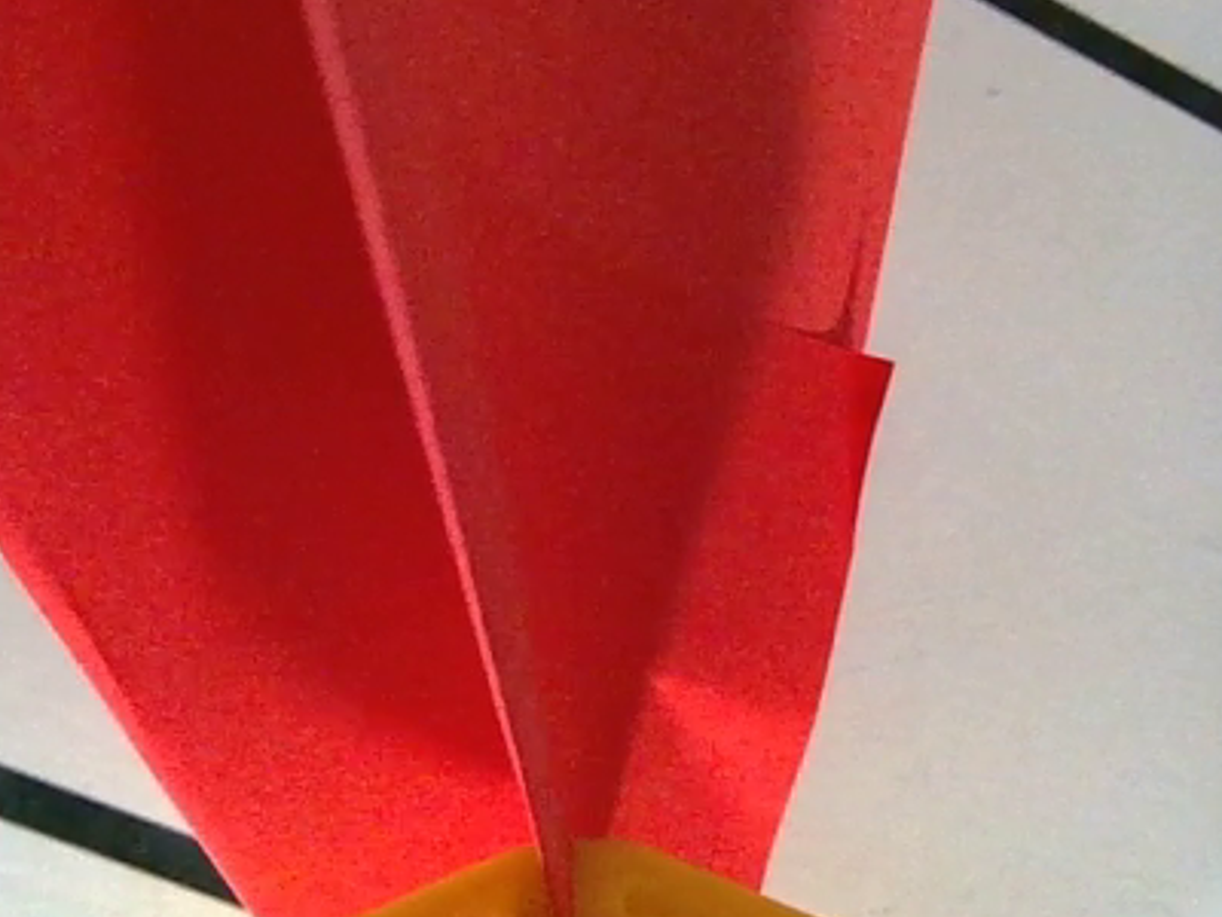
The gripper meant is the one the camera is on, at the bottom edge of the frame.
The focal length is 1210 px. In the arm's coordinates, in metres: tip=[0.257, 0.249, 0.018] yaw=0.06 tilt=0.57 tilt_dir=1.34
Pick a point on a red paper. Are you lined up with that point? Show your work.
Red paper: at (340, 194)
Going straight down, the gripper lands at: (545, 882)
Offset right in the image ≈ -0.017 m
Offset up in the image ≈ 0.058 m
Image right, in the arm's axes = (cos(yaw), sin(yaw)) = (cos(0.06), sin(0.06)) = (0.998, 0.060)
Image up, in the arm's axes = (-sin(yaw), cos(yaw)) = (-0.060, 0.998)
Move = offset right × image right + offset up × image up = -0.017 × (0.998, 0.060) + 0.058 × (-0.060, 0.998) = (-0.020, 0.057) m
New position = tip + move = (0.257, 0.249) + (-0.020, 0.057) = (0.237, 0.306) m
Length of the move = √((-0.020)² + 0.057²) = 0.060 m
Lined up (within 0.02 m)? 0.060 ≥ 0.02, so no
